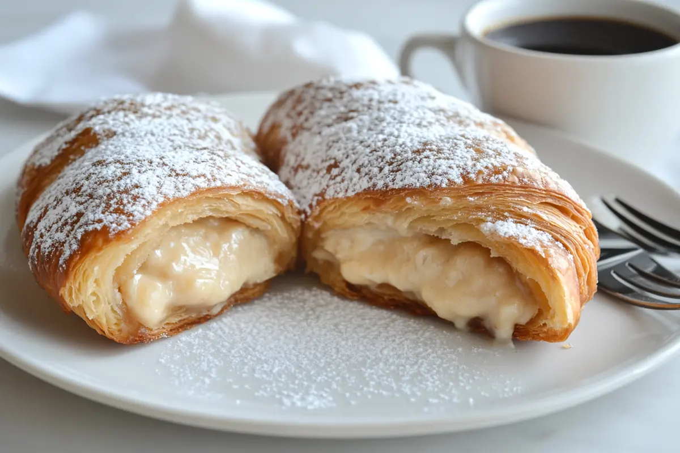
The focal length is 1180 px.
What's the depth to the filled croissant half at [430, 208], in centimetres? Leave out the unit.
31.8
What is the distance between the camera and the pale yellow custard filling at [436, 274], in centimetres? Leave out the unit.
32.3
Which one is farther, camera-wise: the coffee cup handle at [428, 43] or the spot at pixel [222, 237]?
coffee cup handle at [428, 43]
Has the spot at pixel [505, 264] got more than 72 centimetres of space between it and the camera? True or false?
false
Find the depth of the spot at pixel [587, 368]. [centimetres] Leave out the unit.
29.6
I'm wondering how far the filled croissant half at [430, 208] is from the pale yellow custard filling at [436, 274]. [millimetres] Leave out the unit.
19
